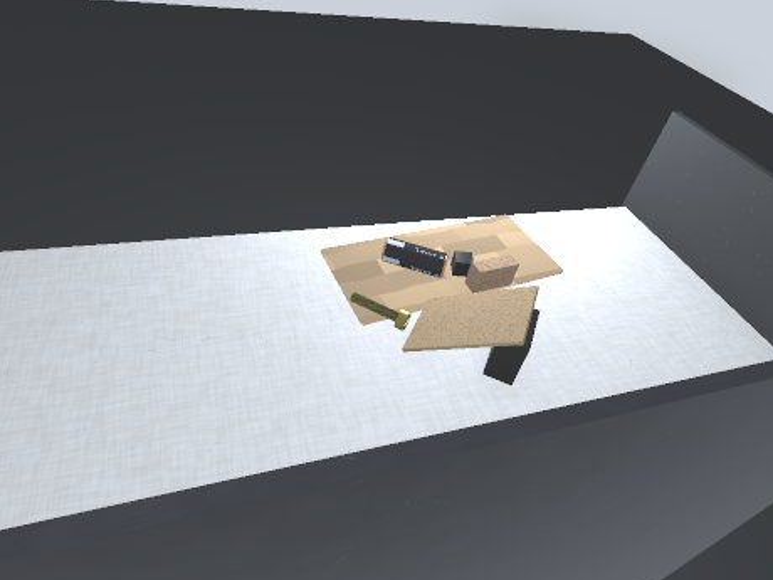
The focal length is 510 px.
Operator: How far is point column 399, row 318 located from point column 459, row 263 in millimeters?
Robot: 213
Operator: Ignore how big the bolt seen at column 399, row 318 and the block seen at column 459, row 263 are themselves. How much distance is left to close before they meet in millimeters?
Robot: 175
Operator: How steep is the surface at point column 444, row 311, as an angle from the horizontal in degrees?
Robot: 35
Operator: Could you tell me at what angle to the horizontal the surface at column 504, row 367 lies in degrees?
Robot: 90
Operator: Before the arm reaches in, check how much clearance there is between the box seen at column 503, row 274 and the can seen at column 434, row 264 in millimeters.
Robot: 47
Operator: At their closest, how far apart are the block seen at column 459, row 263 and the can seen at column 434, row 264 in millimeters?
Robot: 14
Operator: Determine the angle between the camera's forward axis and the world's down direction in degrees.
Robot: 47
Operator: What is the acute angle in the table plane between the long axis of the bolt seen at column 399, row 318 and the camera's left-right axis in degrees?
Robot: 26
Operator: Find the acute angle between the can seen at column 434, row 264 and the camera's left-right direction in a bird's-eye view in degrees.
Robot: 15
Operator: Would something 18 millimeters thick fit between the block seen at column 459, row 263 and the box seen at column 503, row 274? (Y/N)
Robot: N
